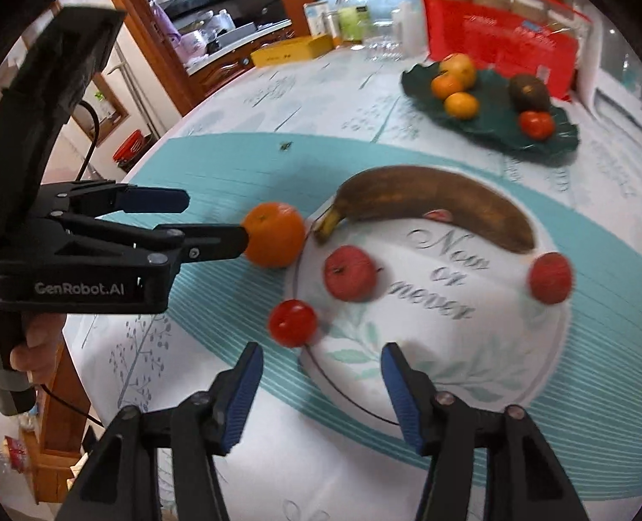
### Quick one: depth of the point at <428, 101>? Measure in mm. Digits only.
232

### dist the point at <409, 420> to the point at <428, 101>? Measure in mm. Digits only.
298

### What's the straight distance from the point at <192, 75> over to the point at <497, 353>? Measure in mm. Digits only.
1517

